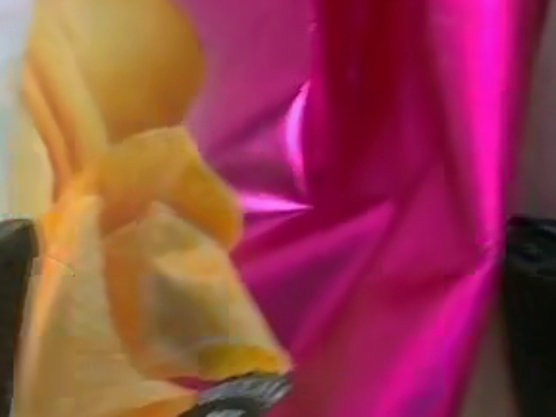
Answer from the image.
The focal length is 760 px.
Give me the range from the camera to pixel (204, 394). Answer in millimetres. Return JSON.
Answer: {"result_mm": 86}
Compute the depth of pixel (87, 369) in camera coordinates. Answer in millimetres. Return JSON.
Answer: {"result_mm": 94}
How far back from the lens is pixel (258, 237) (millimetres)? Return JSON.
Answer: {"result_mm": 92}
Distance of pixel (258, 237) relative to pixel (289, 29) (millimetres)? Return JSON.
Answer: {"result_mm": 26}
